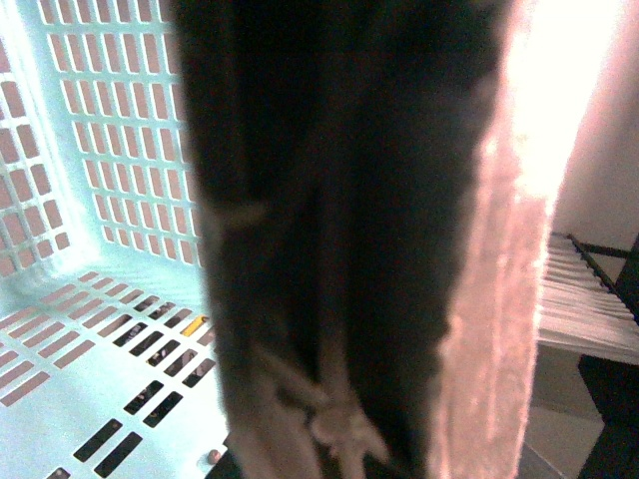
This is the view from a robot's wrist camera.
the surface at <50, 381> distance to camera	23.5 cm
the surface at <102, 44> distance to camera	24.8 cm
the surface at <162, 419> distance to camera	21.8 cm
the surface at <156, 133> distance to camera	26.5 cm
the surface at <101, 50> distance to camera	25.0 cm
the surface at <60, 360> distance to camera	24.7 cm
